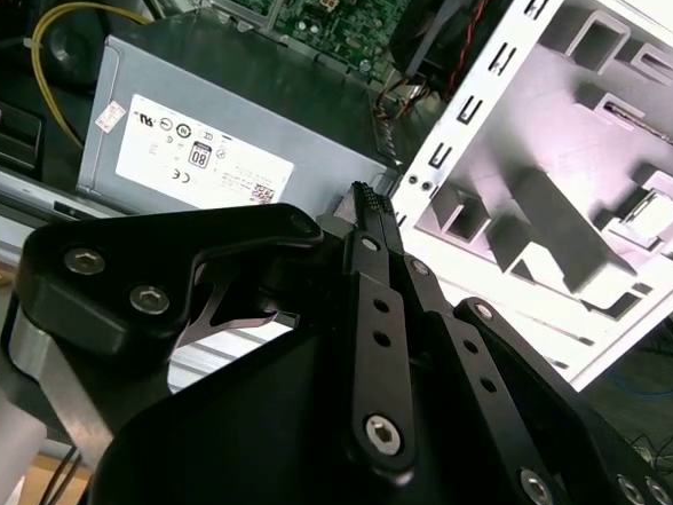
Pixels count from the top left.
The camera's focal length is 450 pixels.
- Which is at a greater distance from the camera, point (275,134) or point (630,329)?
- point (630,329)
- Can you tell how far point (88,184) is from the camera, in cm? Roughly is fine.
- 22 centimeters
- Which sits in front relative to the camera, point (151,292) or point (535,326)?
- point (151,292)
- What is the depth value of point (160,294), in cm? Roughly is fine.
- 8 centimeters
